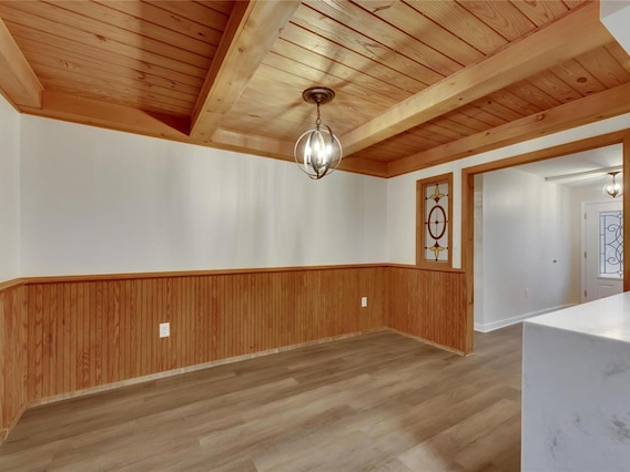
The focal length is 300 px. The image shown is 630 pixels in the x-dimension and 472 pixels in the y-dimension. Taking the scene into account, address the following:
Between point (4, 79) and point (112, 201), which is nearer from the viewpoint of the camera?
point (4, 79)

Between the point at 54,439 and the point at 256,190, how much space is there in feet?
7.85

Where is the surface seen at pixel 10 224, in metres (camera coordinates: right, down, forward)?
(-2.05, -0.08, 2.04)

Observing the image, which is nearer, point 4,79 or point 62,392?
point 4,79

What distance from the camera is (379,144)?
11.2 ft

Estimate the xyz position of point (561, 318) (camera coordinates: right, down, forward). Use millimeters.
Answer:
(936, 313, 1148)

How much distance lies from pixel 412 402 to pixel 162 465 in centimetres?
167

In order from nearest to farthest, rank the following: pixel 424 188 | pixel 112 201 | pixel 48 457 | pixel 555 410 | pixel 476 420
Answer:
pixel 555 410
pixel 48 457
pixel 476 420
pixel 112 201
pixel 424 188

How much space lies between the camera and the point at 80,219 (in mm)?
2360

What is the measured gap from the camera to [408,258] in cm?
389

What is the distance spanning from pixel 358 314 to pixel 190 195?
2.44 metres

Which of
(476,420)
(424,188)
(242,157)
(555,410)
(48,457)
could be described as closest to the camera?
(555,410)

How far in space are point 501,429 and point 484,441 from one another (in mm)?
213

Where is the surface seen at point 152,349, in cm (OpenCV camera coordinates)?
(-141, 99, 263)

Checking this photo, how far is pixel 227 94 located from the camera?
193cm

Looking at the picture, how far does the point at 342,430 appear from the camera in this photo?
193 centimetres

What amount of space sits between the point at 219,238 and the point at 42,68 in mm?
1710

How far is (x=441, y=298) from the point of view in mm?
3432

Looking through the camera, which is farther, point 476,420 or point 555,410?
point 476,420

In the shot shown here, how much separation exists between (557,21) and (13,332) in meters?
3.63

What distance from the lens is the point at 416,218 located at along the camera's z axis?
3793 millimetres

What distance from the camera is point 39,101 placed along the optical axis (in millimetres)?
2129

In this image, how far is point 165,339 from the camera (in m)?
2.69
